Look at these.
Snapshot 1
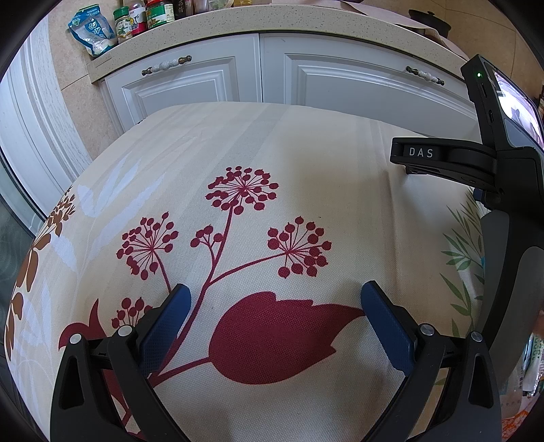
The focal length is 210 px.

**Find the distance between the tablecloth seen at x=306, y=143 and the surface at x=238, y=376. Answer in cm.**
20.1

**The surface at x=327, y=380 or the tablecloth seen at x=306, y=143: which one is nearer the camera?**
surface at x=327, y=380

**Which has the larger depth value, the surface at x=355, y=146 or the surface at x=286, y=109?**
surface at x=286, y=109

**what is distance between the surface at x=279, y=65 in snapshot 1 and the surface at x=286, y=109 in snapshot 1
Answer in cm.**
19.7

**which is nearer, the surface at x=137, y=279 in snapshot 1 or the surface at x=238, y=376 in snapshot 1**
surface at x=238, y=376 in snapshot 1

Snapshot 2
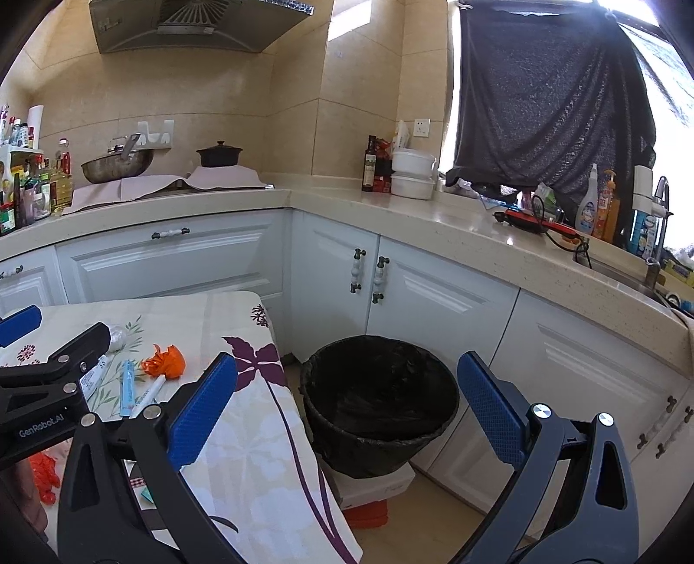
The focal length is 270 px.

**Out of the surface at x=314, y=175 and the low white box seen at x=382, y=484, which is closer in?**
low white box seen at x=382, y=484

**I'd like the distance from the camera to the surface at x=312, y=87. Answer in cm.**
84.7

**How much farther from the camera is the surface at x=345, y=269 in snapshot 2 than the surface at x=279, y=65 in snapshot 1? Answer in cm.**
39.0

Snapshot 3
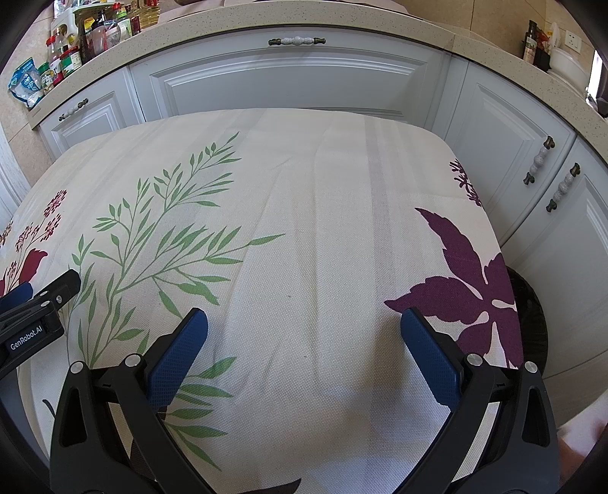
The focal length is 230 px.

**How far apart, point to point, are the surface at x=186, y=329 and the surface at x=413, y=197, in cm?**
17.0

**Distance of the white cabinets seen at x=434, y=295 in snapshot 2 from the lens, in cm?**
53.3

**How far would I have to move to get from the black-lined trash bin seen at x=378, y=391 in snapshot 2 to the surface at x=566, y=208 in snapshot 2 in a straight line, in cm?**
83.7

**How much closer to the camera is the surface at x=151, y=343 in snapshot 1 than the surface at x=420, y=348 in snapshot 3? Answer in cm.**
2.1

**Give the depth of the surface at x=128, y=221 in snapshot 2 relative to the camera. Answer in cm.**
51.9

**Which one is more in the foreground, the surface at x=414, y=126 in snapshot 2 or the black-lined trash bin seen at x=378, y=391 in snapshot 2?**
black-lined trash bin seen at x=378, y=391 in snapshot 2

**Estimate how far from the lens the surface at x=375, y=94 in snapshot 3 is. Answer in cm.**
48.3

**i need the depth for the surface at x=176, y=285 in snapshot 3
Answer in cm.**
11.9

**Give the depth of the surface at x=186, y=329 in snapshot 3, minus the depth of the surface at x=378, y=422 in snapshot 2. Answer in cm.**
-37.5

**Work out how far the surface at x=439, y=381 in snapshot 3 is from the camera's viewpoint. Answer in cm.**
6.6

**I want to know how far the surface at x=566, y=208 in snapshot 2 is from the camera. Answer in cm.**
65.9

